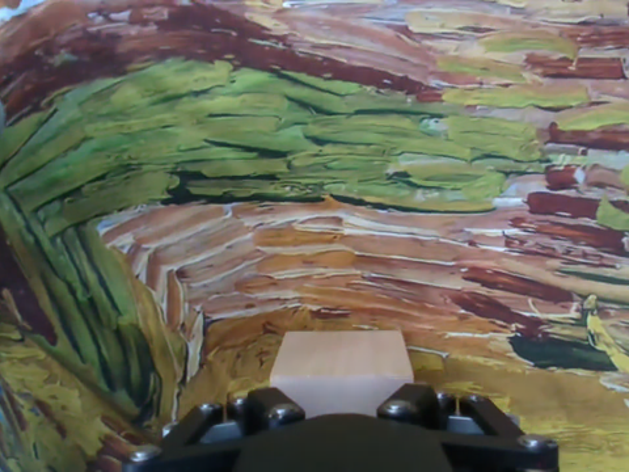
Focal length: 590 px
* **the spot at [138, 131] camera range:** 296 millimeters
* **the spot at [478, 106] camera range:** 283 millimeters
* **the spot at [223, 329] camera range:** 302 millimeters
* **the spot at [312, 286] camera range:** 297 millimeters
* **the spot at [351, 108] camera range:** 287 millimeters
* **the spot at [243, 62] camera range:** 289 millimeters
